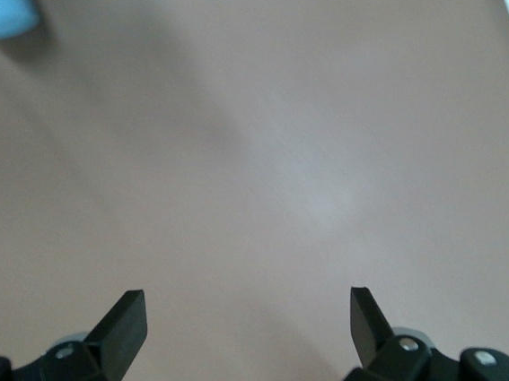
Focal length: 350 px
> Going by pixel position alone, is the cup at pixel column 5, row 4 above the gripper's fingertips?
Yes.
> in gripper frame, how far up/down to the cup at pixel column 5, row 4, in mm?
Up: 196 mm.
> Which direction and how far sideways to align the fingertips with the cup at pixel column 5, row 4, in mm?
Left: 244 mm.
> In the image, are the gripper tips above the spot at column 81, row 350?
Yes.
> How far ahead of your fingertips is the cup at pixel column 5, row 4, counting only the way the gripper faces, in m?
0.195 m.
